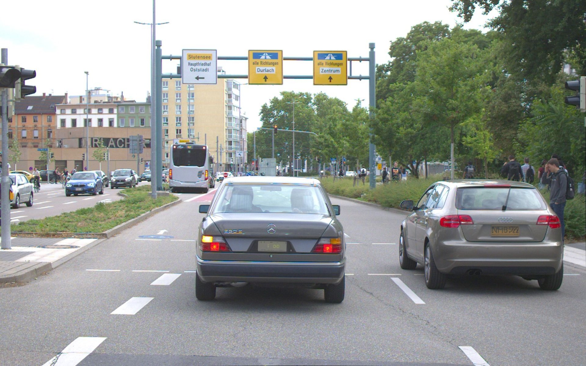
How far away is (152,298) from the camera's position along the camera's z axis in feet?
39.1

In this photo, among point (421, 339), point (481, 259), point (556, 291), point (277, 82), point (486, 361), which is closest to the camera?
point (486, 361)

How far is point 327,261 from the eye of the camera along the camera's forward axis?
34.6 ft

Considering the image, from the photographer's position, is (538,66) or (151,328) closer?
(151,328)

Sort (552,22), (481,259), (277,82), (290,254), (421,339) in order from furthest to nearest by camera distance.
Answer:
1. (277,82)
2. (552,22)
3. (481,259)
4. (290,254)
5. (421,339)

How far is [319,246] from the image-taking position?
10609 millimetres

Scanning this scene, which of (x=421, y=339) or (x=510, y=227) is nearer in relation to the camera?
(x=421, y=339)

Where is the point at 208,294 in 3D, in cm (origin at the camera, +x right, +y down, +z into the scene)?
(-89, 124, 1134)

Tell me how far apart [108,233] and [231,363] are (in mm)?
13511

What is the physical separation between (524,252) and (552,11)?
97.9 feet

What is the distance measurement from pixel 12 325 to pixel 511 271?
236 inches

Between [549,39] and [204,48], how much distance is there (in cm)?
1762

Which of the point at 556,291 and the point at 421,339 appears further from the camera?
the point at 556,291

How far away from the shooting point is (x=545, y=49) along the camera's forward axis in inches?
1664

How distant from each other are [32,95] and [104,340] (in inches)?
391

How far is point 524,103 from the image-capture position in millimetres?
64429

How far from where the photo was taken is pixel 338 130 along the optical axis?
73.2 m

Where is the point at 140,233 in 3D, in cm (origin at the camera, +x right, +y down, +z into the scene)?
(-315, 114, 2194)

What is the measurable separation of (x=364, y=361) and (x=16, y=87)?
454 inches

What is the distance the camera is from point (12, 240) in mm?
19441

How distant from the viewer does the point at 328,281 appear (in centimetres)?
1052

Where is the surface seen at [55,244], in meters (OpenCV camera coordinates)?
(-4.21, 1.15, 18.66)

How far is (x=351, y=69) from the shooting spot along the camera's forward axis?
52492 millimetres
